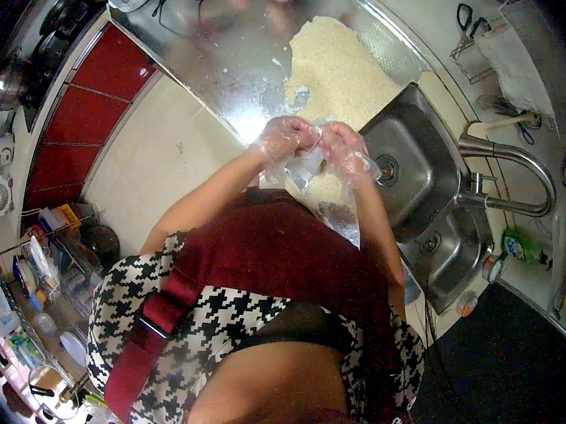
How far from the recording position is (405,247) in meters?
0.58

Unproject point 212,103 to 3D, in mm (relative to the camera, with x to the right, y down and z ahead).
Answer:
(-173, -272, 477)

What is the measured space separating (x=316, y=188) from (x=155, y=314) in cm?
43.6

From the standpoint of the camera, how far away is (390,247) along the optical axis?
0.34m

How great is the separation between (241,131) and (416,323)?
0.83 meters

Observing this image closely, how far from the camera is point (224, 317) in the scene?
0.17 m

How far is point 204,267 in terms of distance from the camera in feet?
0.62

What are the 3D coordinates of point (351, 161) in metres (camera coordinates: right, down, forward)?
(0.104, -0.076, 0.315)

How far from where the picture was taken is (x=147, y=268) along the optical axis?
190mm

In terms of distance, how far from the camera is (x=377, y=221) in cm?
33.2

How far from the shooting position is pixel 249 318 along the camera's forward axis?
17.3cm

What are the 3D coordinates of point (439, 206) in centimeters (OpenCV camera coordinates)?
(62.1, -1.7, 70.1)

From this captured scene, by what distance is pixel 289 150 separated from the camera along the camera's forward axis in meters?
0.33

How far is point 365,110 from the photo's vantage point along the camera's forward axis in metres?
0.47
